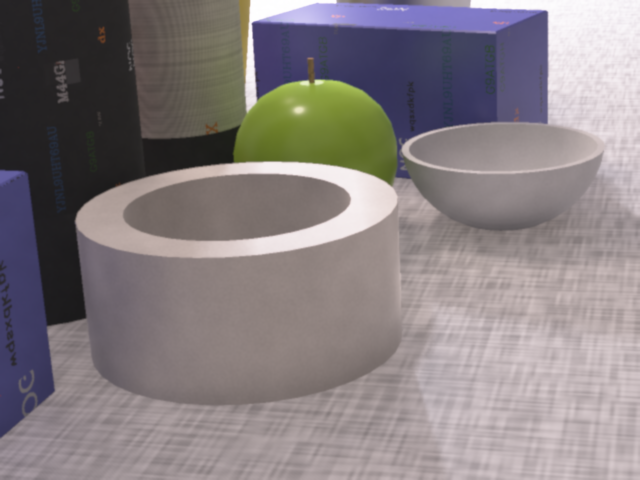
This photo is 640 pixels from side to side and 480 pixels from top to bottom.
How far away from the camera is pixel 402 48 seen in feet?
2.014

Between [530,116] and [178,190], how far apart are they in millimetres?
226

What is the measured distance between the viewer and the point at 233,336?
39.9 cm

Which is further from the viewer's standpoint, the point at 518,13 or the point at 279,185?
the point at 518,13

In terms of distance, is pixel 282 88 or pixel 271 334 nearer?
pixel 271 334

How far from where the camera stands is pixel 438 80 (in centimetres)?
60.9

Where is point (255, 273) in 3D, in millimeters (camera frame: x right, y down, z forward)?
(-19, 10, 394)

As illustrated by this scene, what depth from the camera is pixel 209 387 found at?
0.405m

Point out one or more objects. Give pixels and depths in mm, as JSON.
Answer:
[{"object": "bowl", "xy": [503, 190], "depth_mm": 524}]

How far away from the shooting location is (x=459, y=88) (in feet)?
1.985

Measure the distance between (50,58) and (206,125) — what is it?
129mm

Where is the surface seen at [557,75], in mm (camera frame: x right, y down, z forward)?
(151, -104, 842)

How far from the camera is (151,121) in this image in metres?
0.568

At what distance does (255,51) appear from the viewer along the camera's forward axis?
656 millimetres

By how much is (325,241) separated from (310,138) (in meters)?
0.131

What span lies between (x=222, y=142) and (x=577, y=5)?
60.4cm

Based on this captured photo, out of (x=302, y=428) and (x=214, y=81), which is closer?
(x=302, y=428)

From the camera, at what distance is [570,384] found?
0.408m
